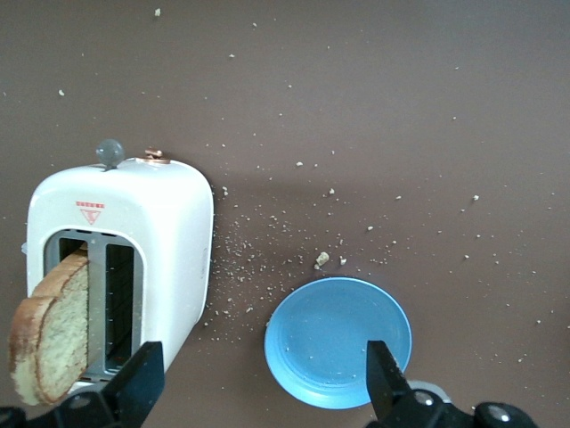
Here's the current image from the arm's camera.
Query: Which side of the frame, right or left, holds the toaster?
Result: left
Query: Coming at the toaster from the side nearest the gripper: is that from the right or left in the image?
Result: right
